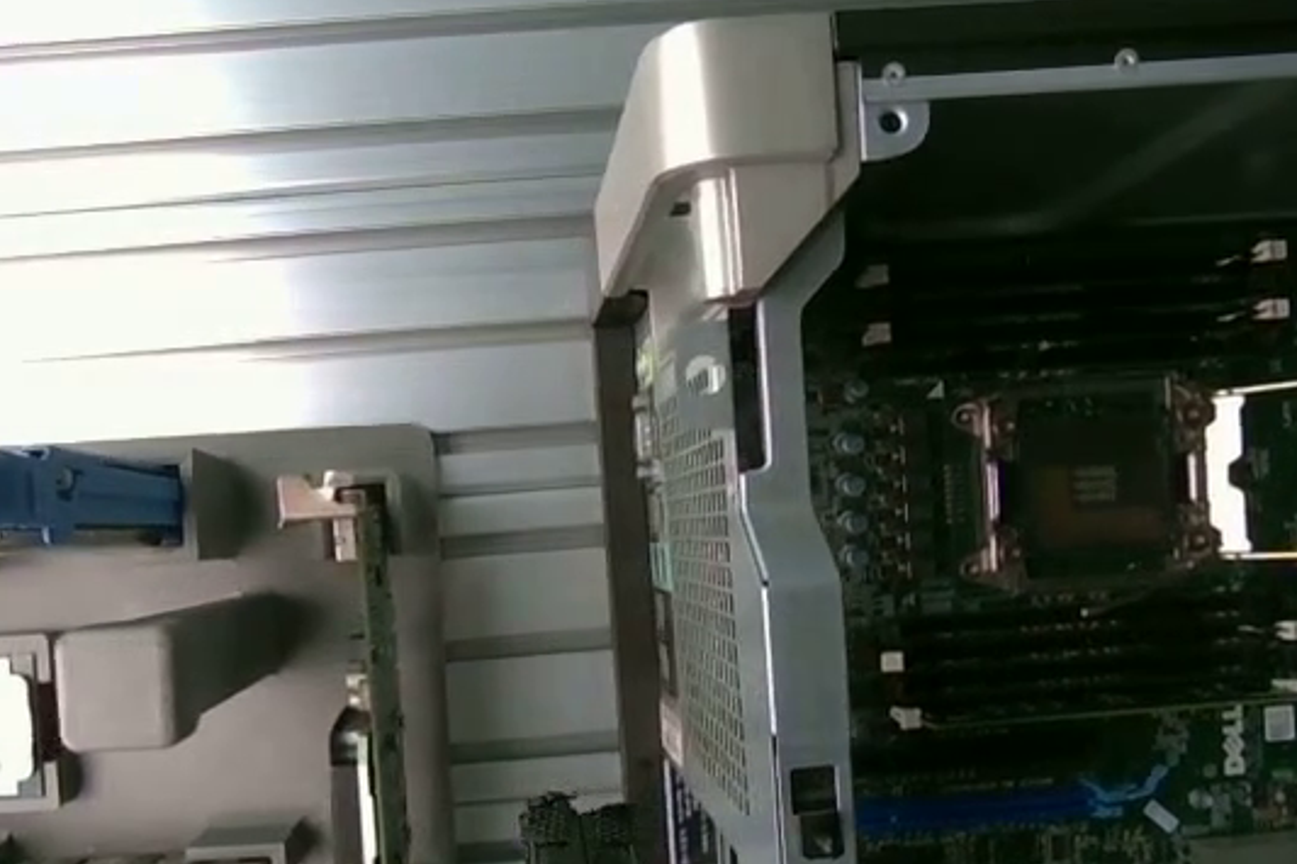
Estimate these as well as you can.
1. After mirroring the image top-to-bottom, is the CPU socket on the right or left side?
Right.
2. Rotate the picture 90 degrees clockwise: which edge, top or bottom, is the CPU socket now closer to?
Bottom.
